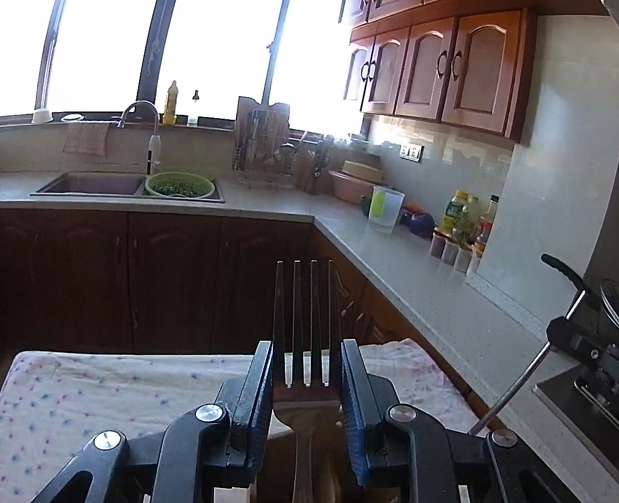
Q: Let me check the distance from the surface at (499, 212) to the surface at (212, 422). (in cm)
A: 101.1 cm.
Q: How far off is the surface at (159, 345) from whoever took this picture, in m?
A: 1.348 m.
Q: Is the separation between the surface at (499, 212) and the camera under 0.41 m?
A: Nope.
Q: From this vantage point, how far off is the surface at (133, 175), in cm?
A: 147.7 cm.
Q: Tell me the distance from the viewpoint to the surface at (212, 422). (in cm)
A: 7.2 cm.
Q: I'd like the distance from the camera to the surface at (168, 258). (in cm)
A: 122.2 cm.
